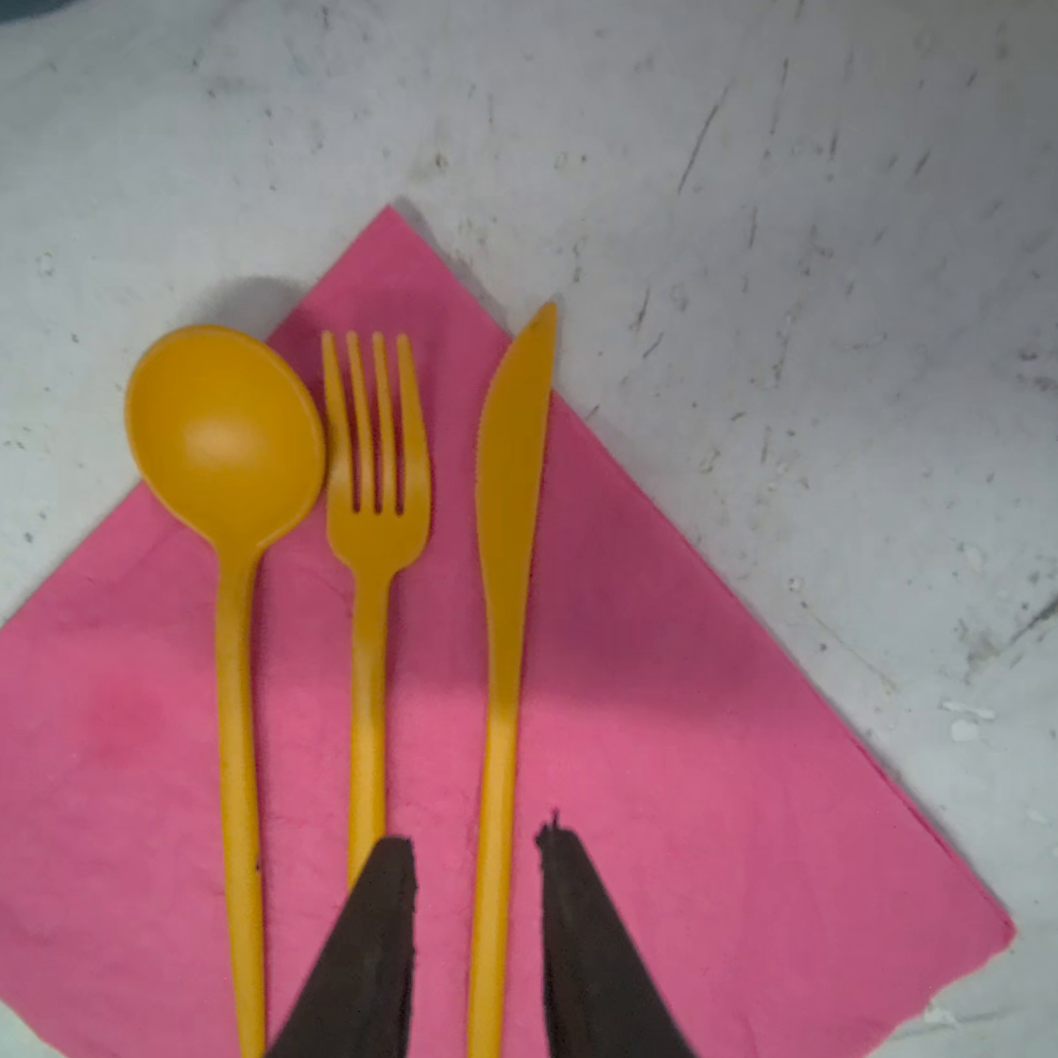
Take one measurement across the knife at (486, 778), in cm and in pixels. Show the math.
Real size ≈ 15.1 cm
Opposite edges: (467, 1028), (522, 331)
Size in pixels = √((522 − 467)² + (1028 − 331)²) = 699 px
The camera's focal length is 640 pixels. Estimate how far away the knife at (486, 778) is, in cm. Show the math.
Distance from the camera = focal length × real size ÷ size in pixels = 640 × 15.1 ÷ 699 = 13.8 cm
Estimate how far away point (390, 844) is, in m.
0.089
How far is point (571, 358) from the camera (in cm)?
13.6
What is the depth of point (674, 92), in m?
0.129
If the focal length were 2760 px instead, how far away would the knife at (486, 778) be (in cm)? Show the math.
Distance from the camera = focal length × real size ÷ size in pixels = 2760 × 15.1 ÷ 699 = 59.6 cm
